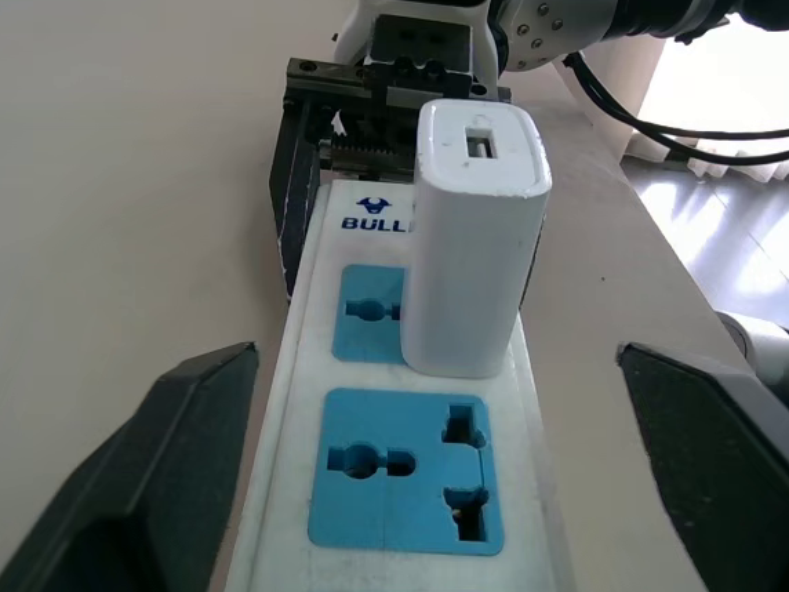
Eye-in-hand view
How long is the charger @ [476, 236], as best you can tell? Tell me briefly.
around 2.1 inches
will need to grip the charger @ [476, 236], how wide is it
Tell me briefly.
0.8 inches or so.
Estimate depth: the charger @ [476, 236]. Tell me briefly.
Roughly 3.4 inches.
